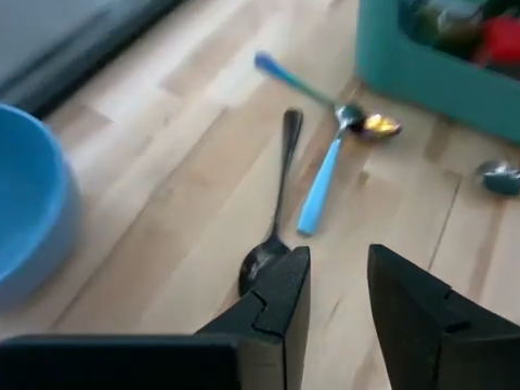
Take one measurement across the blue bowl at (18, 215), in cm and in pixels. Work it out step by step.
Actual size ≈ 12.7 cm
Edge pixels: (18, 109), (18, 303)
Size in pixels = 303 - 109 = 194 px
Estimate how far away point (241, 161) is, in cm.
31.7
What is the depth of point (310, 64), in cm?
38.3
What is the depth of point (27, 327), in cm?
23.9
